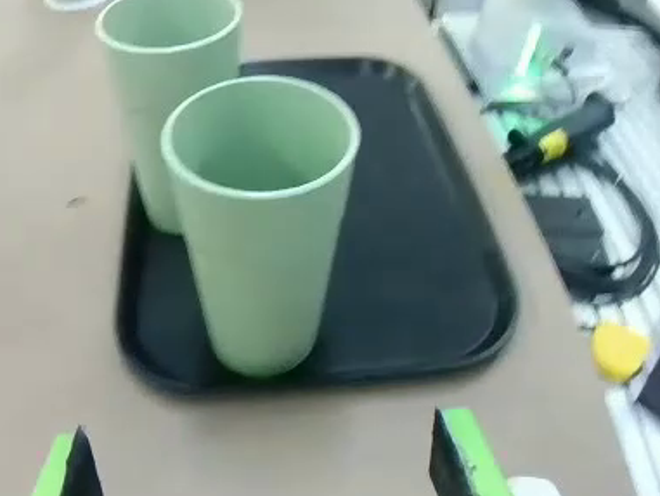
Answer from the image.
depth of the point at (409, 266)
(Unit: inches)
Close to 17.2 inches.
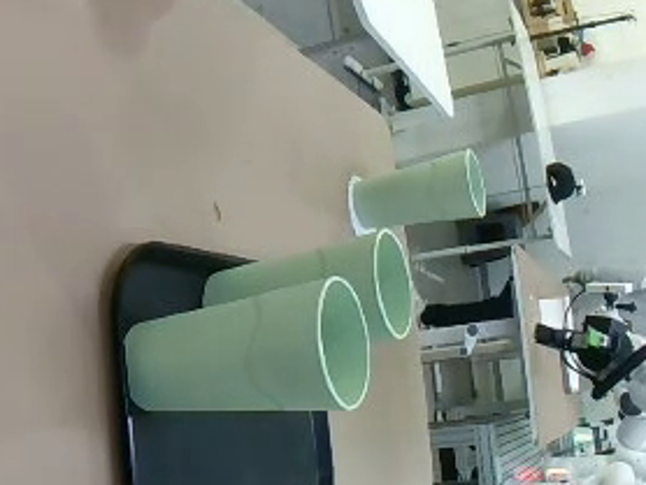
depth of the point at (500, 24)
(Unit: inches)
Close to 173.6 inches.
